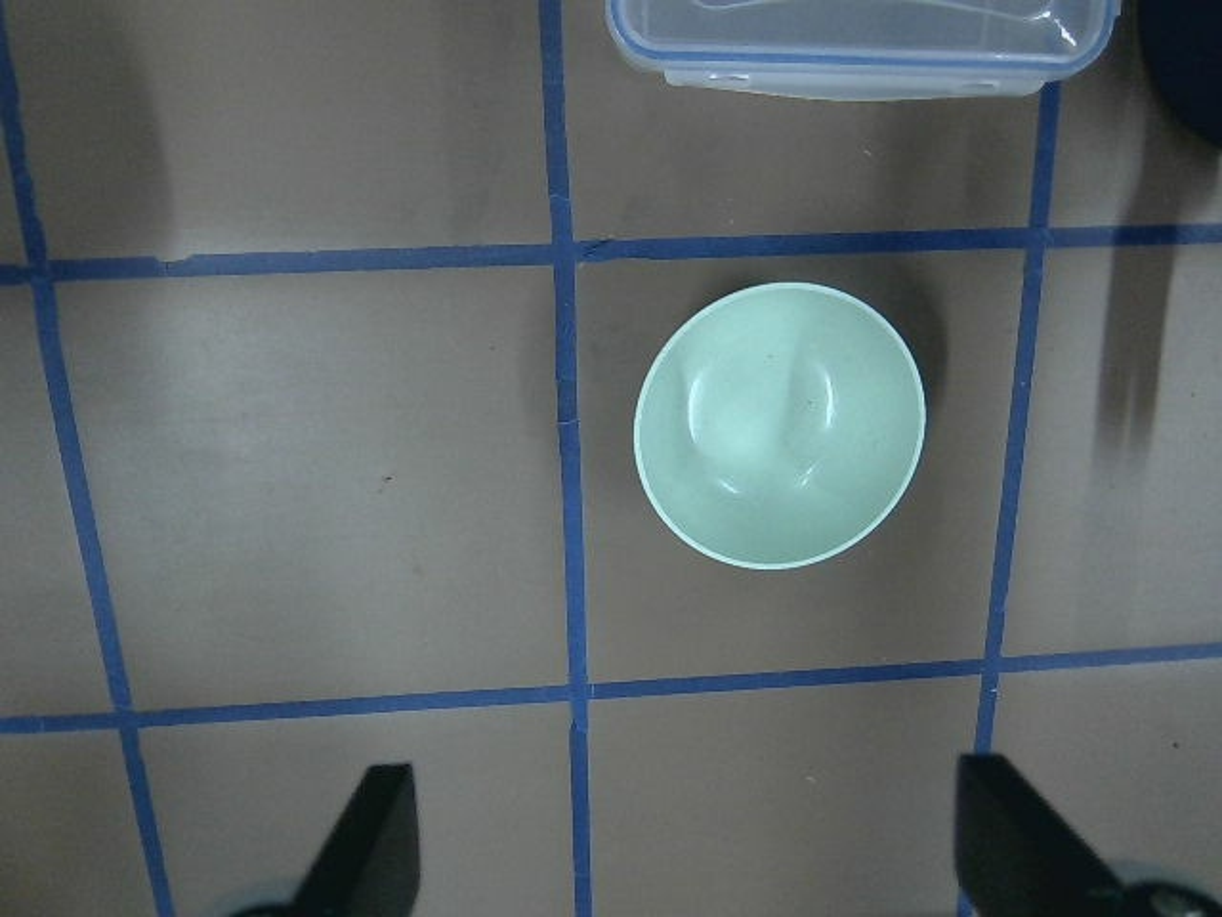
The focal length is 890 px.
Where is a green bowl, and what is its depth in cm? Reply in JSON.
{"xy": [778, 430], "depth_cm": 45.8}
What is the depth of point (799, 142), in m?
0.42
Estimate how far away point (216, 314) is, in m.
0.42
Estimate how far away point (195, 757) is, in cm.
49.1
